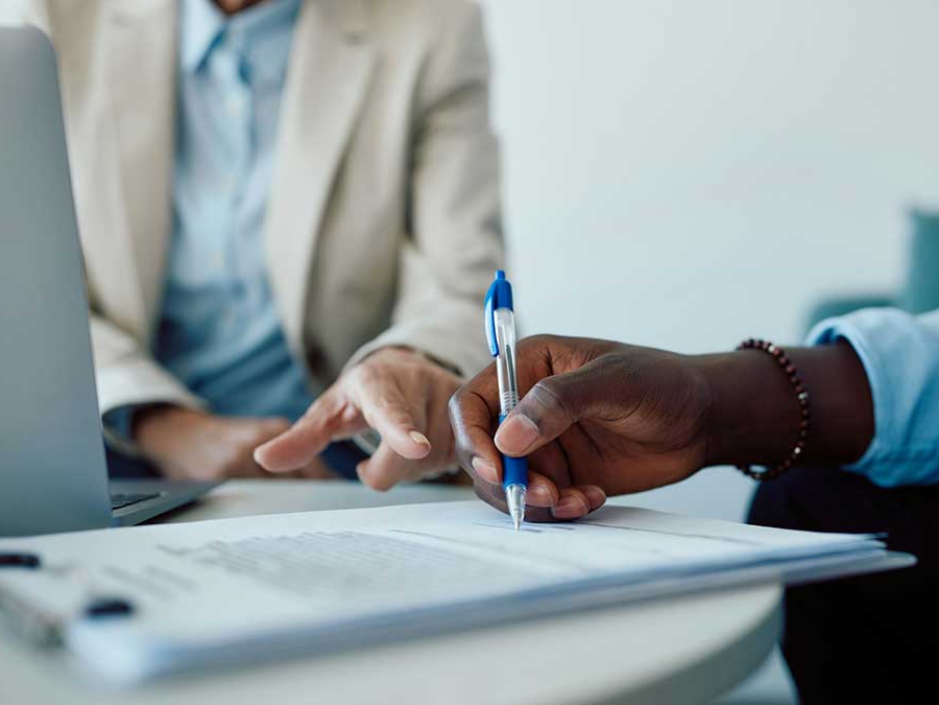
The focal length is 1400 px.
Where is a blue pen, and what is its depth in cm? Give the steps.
Position in the image: (508, 382)
Edge pixels: (496, 273), (518, 529)
Apparent span = √((518 - 496)² + (529 - 273)²) = 257 px
Real span ≈ 11.6 cm
Distance from the camera = focal length · real span / apparent span = 1400 · 11.6 / 257 = 63.2 cm
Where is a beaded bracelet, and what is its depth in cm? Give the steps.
Position in the image: (801, 412)
Edge pixels: (779, 348), (783, 473)
Apparent span = √((783 - 779)² + (473 - 348)²) = 125 px
Real span ≈ 6.6 cm
Distance from the camera = focal length · real span / apparent span = 1400 · 6.6 / 125 = 73.9 cm
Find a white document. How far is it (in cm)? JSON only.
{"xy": [374, 578], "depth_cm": 46.9}
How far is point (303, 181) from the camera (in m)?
1.192
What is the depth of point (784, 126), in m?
1.684
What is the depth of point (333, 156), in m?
1.198
